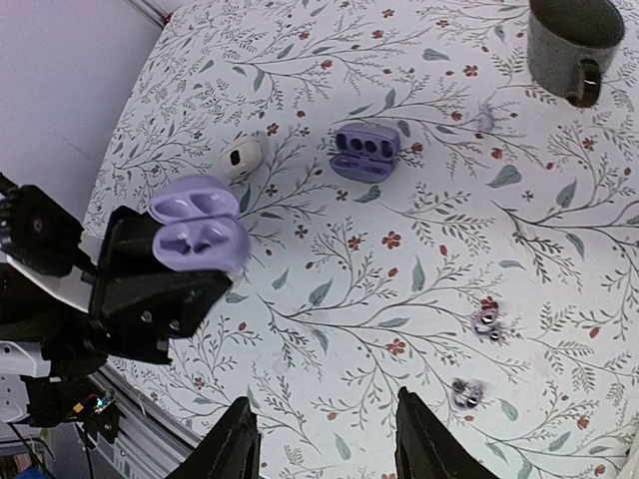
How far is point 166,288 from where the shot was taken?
166mm

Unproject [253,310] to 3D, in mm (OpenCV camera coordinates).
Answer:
(-71, 77, 348)

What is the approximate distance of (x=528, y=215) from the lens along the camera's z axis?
0.259m

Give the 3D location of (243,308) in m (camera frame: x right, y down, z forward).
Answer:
(-0.083, 0.077, 0.353)

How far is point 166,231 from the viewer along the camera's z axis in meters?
0.158

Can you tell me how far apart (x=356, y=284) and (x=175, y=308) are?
0.168 meters

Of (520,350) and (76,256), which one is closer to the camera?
(76,256)

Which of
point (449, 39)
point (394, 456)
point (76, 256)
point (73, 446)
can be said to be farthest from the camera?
point (73, 446)

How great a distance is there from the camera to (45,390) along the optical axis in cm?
34.2

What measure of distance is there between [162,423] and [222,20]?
64.3 centimetres

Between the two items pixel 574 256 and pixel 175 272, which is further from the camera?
pixel 574 256

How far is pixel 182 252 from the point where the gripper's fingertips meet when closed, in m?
0.103

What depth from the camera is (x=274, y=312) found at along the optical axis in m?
0.338

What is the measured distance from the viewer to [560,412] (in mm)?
211

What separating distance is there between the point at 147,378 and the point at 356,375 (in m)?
0.294

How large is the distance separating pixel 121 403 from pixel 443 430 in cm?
51.4

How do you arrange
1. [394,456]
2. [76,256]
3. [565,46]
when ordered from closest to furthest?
[76,256] < [565,46] < [394,456]

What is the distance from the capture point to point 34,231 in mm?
134

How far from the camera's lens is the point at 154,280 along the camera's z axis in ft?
0.551

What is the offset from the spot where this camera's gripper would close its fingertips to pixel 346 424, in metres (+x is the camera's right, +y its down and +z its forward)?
(0.023, 0.121, 0.190)

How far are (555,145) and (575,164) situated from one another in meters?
0.026

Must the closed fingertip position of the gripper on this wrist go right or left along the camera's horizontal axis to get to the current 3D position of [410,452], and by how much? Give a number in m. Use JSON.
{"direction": "right", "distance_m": 0.023}

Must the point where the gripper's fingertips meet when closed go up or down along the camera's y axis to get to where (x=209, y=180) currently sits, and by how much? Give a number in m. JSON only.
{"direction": "up", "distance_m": 0.080}

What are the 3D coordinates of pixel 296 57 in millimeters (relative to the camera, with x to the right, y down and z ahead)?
(-33, -236, 403)

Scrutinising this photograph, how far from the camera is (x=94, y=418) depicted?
0.413 meters

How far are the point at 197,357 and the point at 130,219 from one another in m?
0.228
